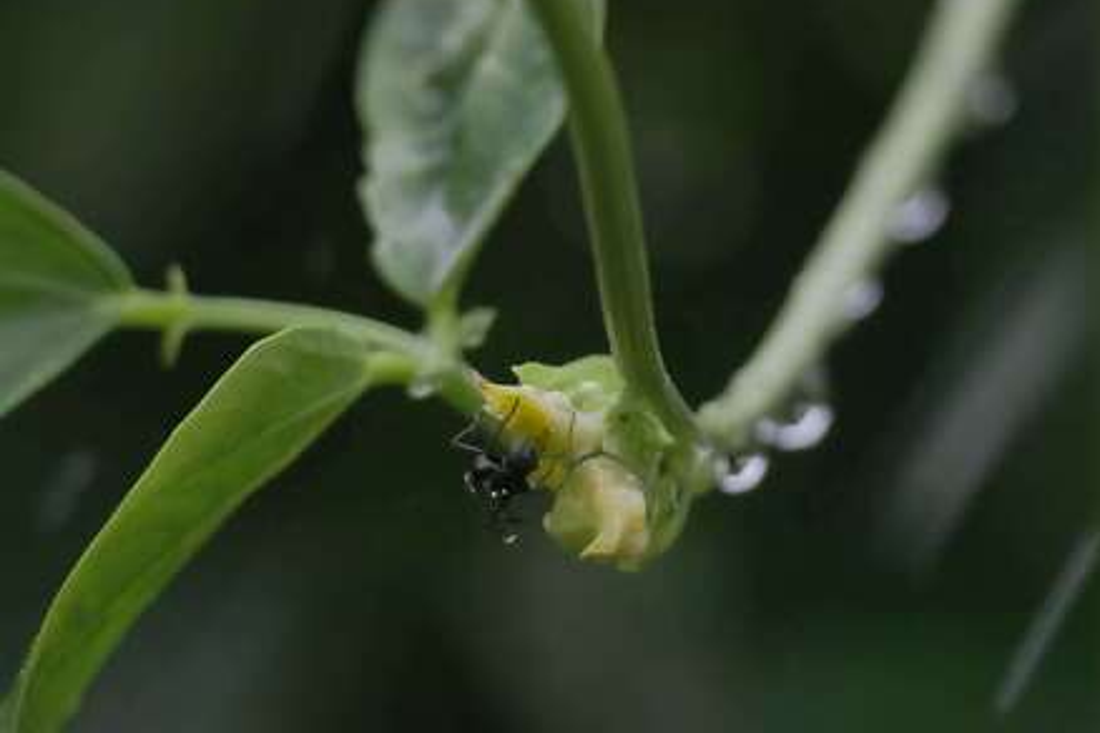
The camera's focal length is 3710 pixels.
Of the plant stem @ (285, 315) and the glistening water bead @ (797, 428), nearest the camera position is the plant stem.
Checking the black ant @ (501, 470) against the point at (483, 556), the one with less depth is the black ant @ (501, 470).
The image puts the point at (1038, 445) at a depth of 29 centimetres.
In camera coordinates, the point at (875, 538) has a depth of 29 centimetres.
